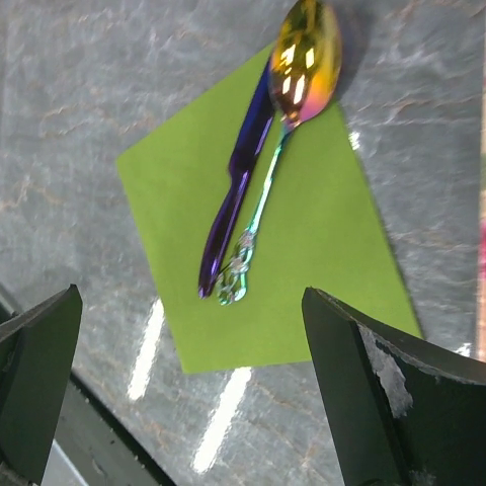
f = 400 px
distance, fingertips to the napkin at [321, 240] - 13.1 cm
forward reach from the gripper tips to the spoon - 12.9 cm
end effector lateral offset to the spoon - 6.0 cm right
